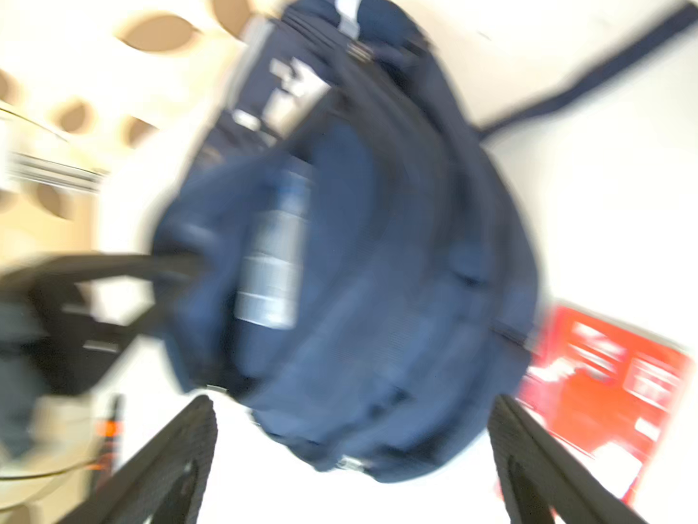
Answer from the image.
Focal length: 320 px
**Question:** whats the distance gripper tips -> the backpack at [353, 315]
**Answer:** I'd put it at 0.113 meters.

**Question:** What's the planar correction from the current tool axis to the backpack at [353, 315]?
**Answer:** It's 0.004 meters to the right and 0.049 meters down in the gripper's frame.

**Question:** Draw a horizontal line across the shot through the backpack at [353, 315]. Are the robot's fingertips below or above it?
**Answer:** The robot's fingertips appear below the backpack at [353, 315] in the shot.

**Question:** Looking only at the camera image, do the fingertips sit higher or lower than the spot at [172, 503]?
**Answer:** In the camera image, the fingertips appear higher than the spot at [172, 503].

